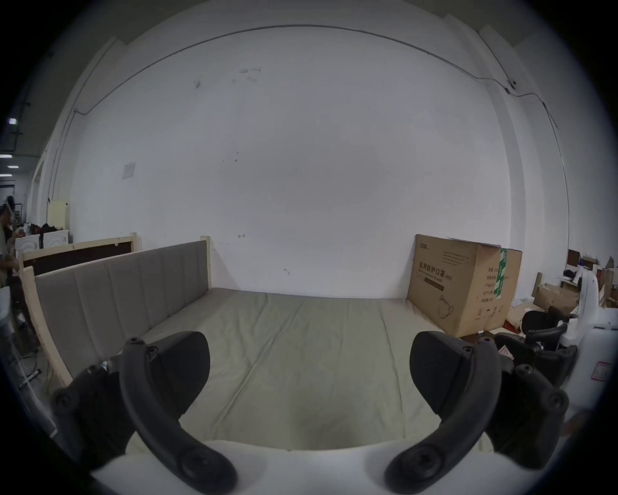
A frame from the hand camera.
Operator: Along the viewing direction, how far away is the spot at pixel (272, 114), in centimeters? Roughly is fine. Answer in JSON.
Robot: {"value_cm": 110}
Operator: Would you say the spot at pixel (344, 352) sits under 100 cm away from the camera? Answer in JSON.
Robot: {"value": true}
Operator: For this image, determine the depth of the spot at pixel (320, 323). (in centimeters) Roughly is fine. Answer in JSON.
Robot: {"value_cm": 88}
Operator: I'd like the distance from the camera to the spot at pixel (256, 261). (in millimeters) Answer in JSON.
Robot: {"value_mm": 1246}
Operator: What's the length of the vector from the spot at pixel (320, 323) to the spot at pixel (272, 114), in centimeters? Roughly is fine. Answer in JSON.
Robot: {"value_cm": 143}
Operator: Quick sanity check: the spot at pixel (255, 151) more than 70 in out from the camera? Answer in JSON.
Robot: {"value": false}
